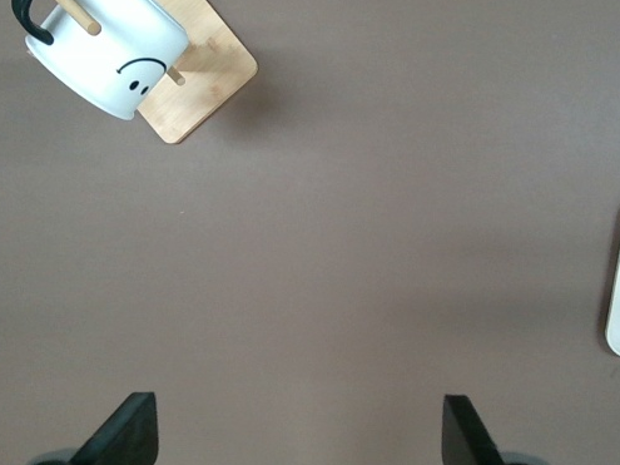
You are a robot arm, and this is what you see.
How far forward is the white ceramic cup, measured from the fingertips along where the gripper points? Round it.
22 centimeters.
Would the jaws have to travel up or down in the wrist-cam image to be aimed directly at the white ceramic cup?
Up.
How much lateral travel brings the tool tip in line with the white ceramic cup? Round it.
Left: 15 centimeters.
